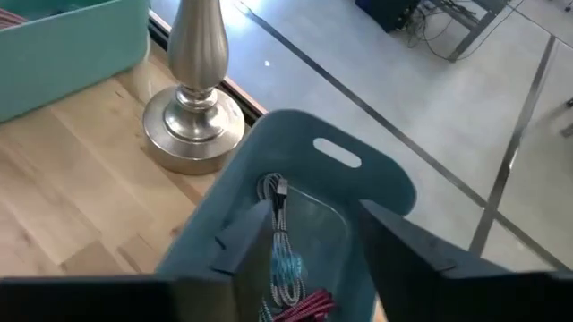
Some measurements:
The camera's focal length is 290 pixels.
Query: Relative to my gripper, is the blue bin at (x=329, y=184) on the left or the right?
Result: Right, judging by the image.
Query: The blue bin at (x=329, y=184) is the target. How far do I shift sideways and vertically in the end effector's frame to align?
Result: It's 3.6 centimetres to the right and 10.6 centimetres down.
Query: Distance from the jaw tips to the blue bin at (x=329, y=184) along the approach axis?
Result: Approximately 24.7 centimetres.
